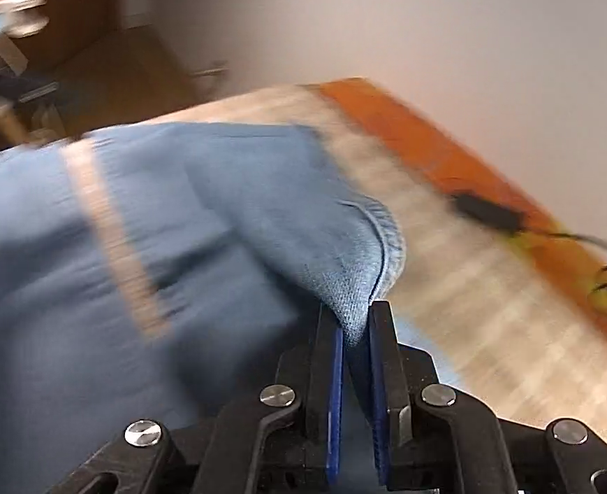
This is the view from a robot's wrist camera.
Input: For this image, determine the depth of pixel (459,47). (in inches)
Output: ~16.2 in.
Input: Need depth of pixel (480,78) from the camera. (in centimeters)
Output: ~40.9 cm.
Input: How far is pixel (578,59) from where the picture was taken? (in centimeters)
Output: ~31.0 cm.
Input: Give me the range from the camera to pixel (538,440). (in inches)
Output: ~2.5 in.
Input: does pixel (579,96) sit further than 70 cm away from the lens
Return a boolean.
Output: False
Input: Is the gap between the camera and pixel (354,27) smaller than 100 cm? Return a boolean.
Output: True
